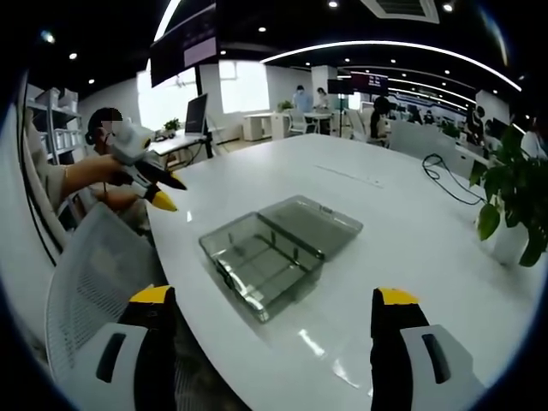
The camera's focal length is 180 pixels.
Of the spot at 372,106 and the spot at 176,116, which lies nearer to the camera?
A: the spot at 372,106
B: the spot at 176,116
A: the spot at 372,106
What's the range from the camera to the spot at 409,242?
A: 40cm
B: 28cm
B: 28cm
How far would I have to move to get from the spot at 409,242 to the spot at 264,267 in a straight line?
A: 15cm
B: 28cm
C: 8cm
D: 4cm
B: 28cm
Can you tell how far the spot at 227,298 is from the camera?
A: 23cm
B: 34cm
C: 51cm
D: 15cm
A: 23cm
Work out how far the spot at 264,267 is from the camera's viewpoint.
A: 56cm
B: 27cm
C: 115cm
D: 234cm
B: 27cm
